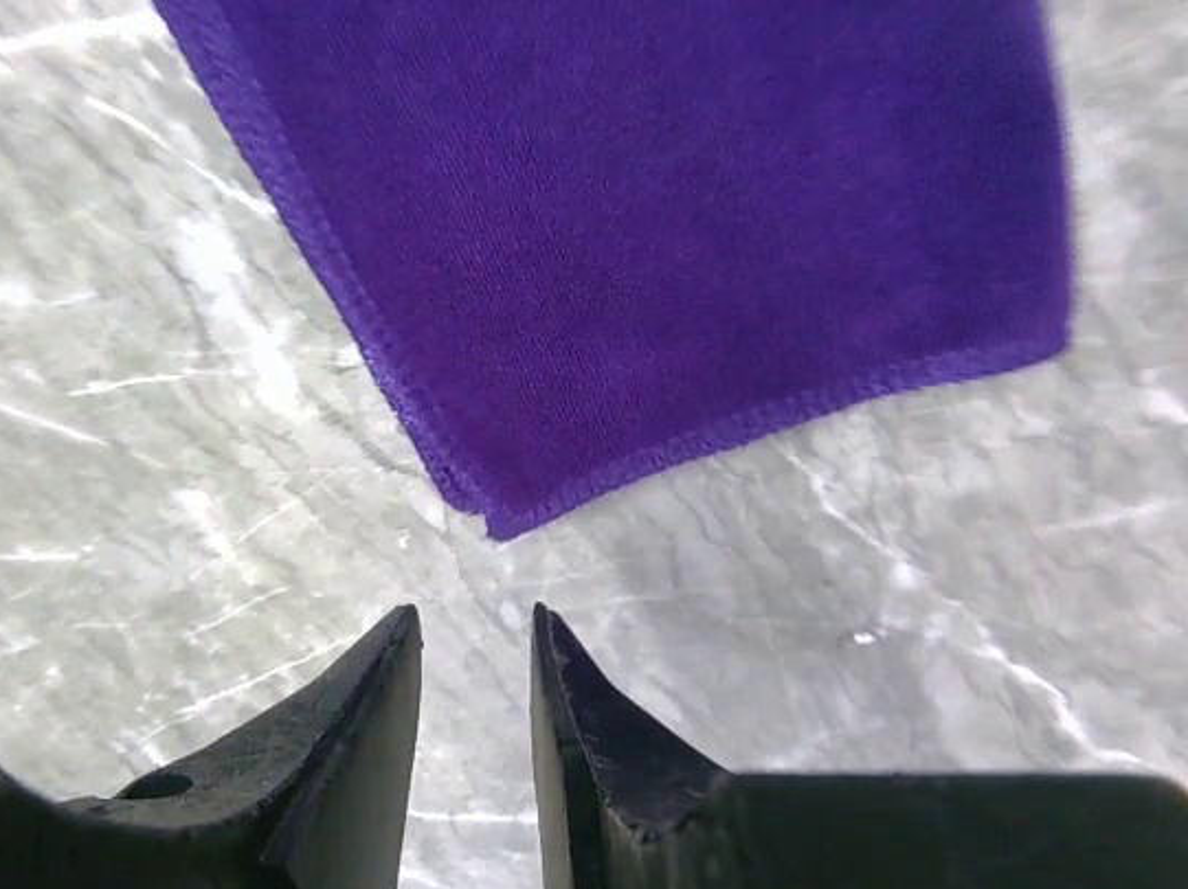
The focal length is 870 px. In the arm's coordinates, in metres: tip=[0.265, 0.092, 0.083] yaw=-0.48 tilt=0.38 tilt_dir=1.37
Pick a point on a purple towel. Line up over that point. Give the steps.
Purple towel: pixel (620, 240)
Where the gripper would land: (515, 458)
Gap right in the picture ≈ 0.022 m
Gap up in the picture ≈ 0.052 m
Picture right, in the arm's axes = (cos(yaw), sin(yaw)) = (cos(-0.48), sin(-0.48)) = (0.887, -0.462)
Picture up, in the arm's axes = (-sin(yaw), cos(yaw)) = (0.462, 0.887)
Move = gap right × picture right + gap up × picture up = 0.022 × (0.887, -0.462) + 0.052 × (0.462, 0.887) = (0.044, 0.036) m
New position = tip + move = (0.265, 0.092) + (0.044, 0.036) = (0.309, 0.128) m
Distance to move = √(0.044² + 0.036²) = 0.057 m
Lined up before moving (within 0.02 m)? 0.057 ≥ 0.02, so no
